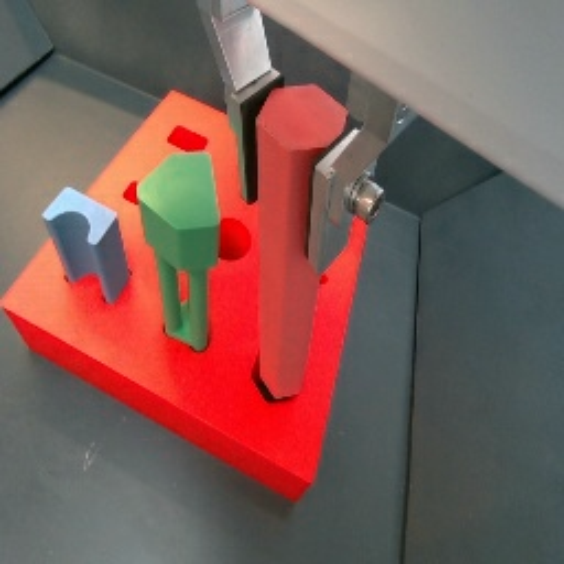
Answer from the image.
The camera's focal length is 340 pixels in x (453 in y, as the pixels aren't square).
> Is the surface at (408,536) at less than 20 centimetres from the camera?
No.
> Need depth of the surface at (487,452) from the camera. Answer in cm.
Depth: 24.3 centimetres.
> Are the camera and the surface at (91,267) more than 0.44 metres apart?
No.
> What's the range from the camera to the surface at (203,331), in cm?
About 22.8 centimetres from the camera.
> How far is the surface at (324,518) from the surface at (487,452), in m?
I'd say 0.122 metres.
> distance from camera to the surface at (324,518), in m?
Close to 0.252 metres.
